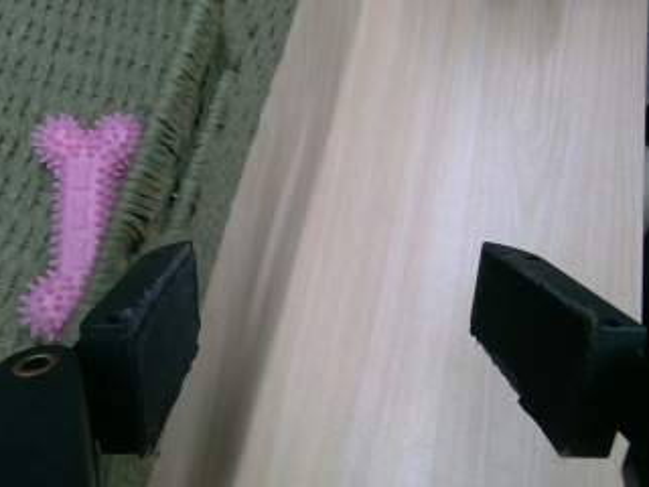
1. Tell me the distance from the viewpoint to pixel (x=601, y=110). Give it in cm. Format: JSON
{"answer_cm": 28.8}
2. does the pink bone-shaped toy at (x=78, y=218) exceed 50 centimetres in distance from the camera
Format: JSON
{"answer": false}
3. Pixel (x=195, y=21) and pixel (x=445, y=313): which one is nearer to the camera? Format: JSON
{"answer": "pixel (x=195, y=21)"}
4. Estimate the camera's range to pixel (x=303, y=343). Give it in cm. Format: JSON
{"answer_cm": 23.7}
5. Pixel (x=232, y=167) is how far from the camera (cm)? Format: JSON
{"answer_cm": 22.8}
6. What's the depth to pixel (x=570, y=325) (cm)? Format: JSON
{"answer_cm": 7.4}
7. Depth to pixel (x=617, y=183), please. Give it in cm. Format: JSON
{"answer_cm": 27.6}
